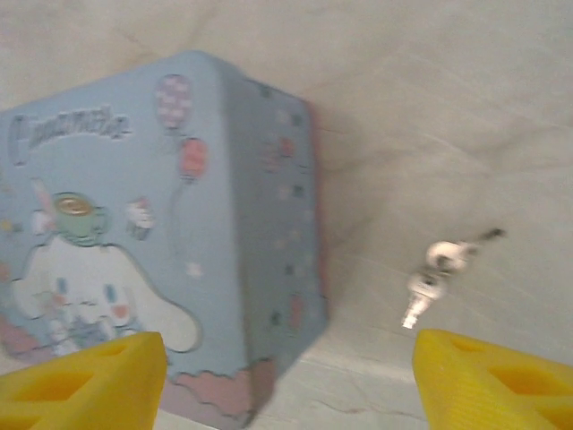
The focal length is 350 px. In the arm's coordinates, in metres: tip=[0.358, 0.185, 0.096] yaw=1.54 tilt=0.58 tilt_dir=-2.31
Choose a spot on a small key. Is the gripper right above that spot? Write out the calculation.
Small key: pixel (427, 288)
Where the gripper would land: (366, 274)
Gap right in the picture ≈ 0.027 m
Gap up in the picture ≈ -0.003 m
Picture right, in the arm's axes = (cos(yaw), sin(yaw)) = (cos(1.54), sin(1.54)) = (0.031, 1.000)
Picture up, in the arm's axes = (-sin(yaw), cos(yaw)) = (-1.000, 0.031)
Move = gap right × picture right + gap up × picture up = 0.027 × (0.031, 1.000) + (-0.003) × (-1.000, 0.031) = (0.004, 0.027) m
Goal = tip + move = (0.358, 0.185) + (0.004, 0.027) = (0.362, 0.212) m
Distance to move = √(0.004² + 0.027²) = 0.027 m
Lined up (within 0.02 m)? 0.027 ≥ 0.02, so no
